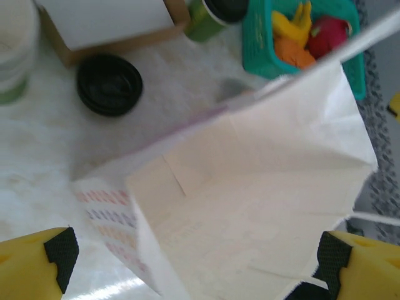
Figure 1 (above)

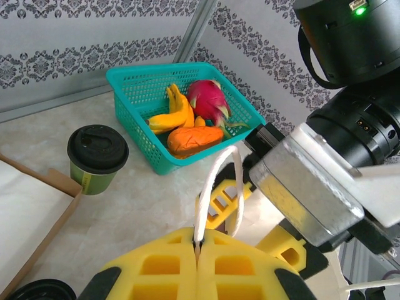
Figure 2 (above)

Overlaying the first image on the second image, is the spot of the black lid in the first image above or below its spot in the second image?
Above.
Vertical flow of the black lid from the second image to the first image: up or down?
Up.
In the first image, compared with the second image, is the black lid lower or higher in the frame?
Higher.
